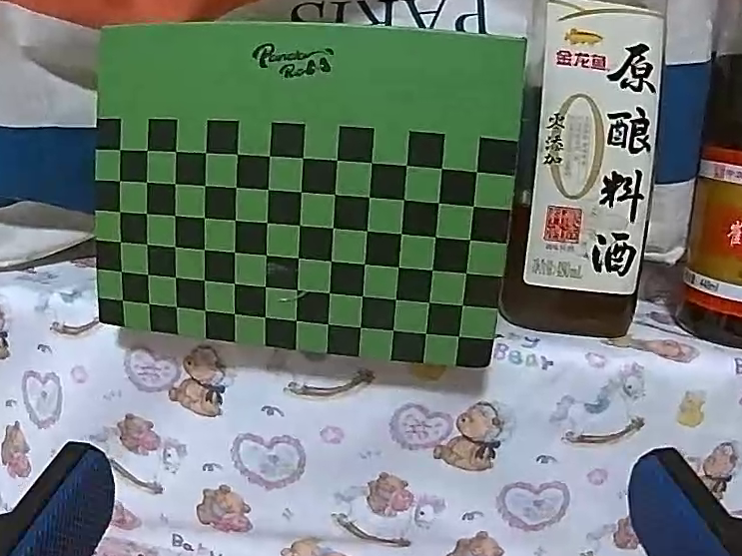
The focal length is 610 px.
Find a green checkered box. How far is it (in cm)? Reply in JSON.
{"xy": [306, 195], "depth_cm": 23.7}
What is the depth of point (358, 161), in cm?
23.1
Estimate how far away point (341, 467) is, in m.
0.287
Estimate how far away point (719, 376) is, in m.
0.260
